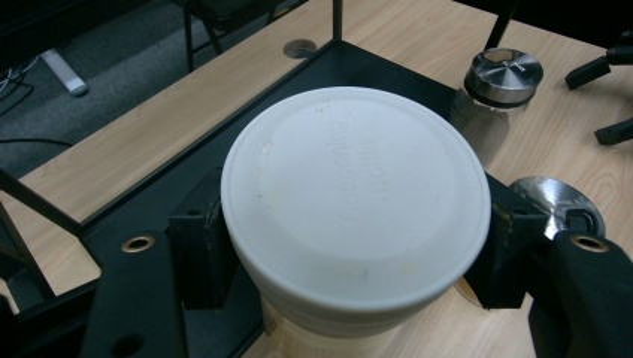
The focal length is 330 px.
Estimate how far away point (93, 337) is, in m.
0.051
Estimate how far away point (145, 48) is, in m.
1.940
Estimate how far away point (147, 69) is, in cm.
180.6
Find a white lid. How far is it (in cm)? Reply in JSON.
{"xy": [356, 197], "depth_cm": 7.8}
